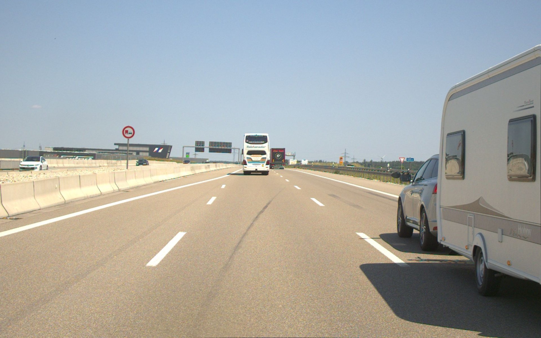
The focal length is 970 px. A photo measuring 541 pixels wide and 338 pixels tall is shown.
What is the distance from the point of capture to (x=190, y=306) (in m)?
9.82

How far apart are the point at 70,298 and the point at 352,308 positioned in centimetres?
301

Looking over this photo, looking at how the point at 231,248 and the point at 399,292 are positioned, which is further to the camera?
the point at 231,248

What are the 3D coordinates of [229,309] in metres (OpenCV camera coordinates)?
(-0.39, 1.43, 9.61)

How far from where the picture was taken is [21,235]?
18.0 metres

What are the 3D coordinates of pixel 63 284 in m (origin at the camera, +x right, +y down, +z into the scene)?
(-2.41, 1.38, 11.32)

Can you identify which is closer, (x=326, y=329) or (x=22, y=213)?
(x=326, y=329)

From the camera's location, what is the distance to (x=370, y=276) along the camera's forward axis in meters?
12.5

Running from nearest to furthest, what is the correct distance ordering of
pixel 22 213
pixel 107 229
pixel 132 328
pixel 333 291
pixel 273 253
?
pixel 132 328, pixel 333 291, pixel 273 253, pixel 107 229, pixel 22 213

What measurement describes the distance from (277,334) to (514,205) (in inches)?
112

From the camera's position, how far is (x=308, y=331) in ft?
28.1

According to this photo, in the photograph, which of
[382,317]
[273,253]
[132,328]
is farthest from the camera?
[273,253]

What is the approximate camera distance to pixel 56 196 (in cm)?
2872

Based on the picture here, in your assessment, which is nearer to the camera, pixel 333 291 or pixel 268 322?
pixel 268 322

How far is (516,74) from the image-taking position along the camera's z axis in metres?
9.53

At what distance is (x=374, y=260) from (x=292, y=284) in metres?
3.05

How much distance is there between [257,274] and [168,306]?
115 inches

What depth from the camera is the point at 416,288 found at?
37.4 ft

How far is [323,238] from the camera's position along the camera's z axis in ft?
60.0

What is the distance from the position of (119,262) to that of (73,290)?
296cm

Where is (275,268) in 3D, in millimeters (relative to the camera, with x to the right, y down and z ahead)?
(94, 1401, 13252)

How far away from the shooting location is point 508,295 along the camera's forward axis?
9684mm

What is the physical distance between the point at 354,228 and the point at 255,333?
12.8 metres
